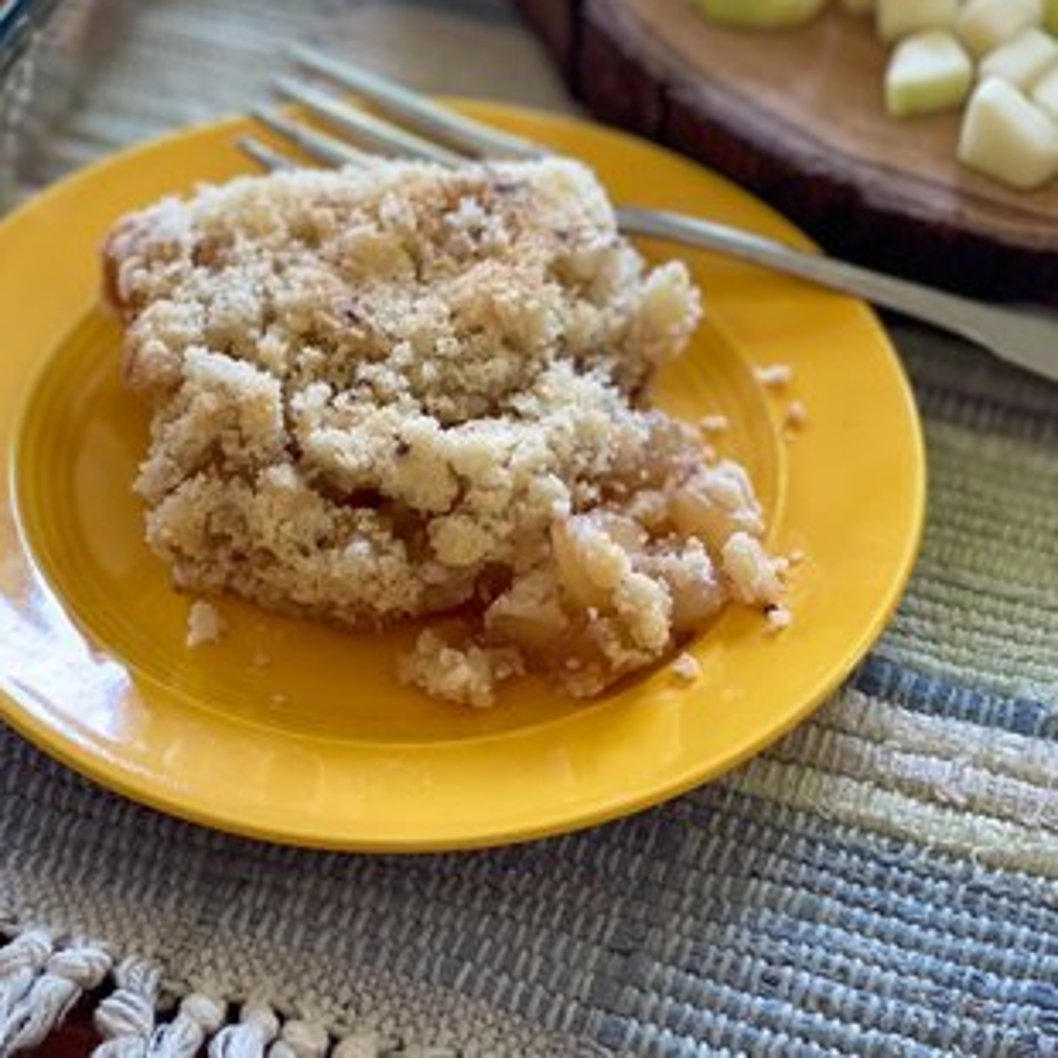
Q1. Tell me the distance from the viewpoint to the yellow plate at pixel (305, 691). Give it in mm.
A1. That's 603mm.

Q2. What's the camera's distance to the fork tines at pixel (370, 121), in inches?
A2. Around 27.8in.

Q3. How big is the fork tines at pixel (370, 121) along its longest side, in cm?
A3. 5.7cm.

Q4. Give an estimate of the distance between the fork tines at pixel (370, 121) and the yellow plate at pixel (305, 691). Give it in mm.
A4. Estimated: 141mm.

